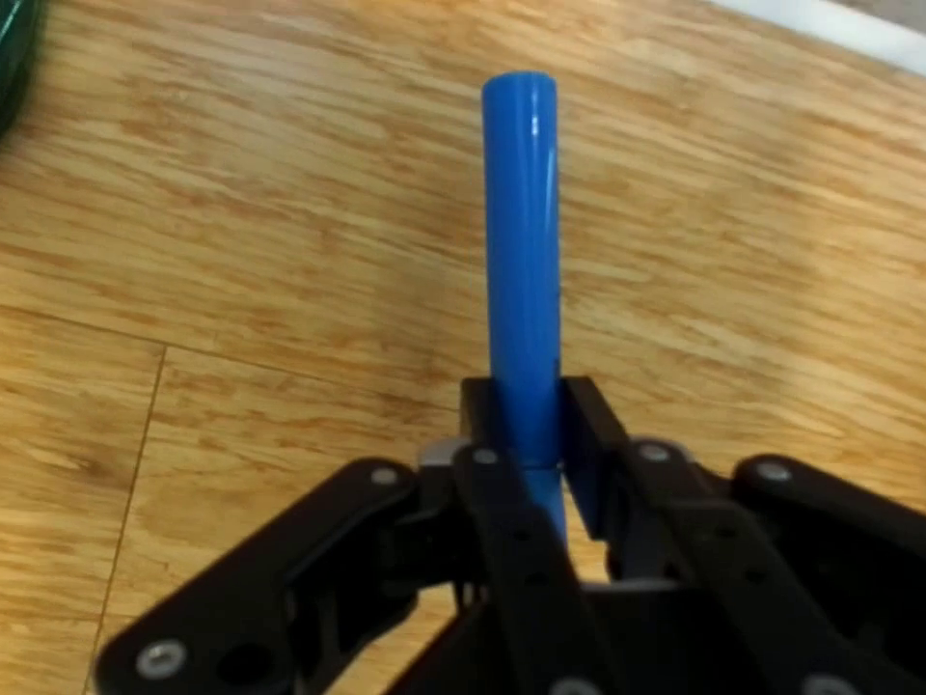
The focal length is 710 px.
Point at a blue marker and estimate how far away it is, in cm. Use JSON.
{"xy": [522, 252], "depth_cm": 15.8}
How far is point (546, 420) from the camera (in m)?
0.16
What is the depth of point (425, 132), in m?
0.20
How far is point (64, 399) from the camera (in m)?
0.20
